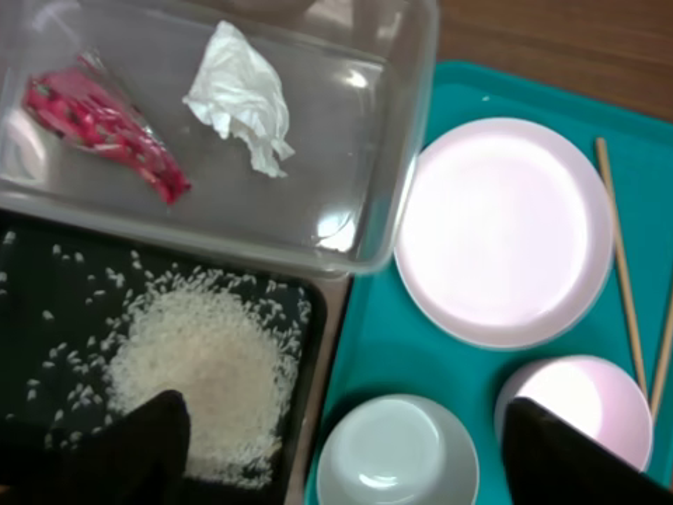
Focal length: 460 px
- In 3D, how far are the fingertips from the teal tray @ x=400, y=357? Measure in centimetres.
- The fingertips are 29.1 centimetres from the teal tray @ x=400, y=357.
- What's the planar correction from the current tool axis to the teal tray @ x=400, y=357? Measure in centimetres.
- The sideways and vertical offset from the gripper's axis to the teal tray @ x=400, y=357 is 4.4 centimetres right and 17.1 centimetres down.
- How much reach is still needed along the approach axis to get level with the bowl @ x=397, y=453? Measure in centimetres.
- Roughly 19.1 centimetres ahead of the tips.
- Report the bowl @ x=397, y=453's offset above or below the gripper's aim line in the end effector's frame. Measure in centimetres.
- For the arm to point straight at the bowl @ x=397, y=453, its up/down shift in gripper coordinates is 23.8 centimetres down.
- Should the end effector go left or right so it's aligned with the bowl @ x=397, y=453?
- Should be right.
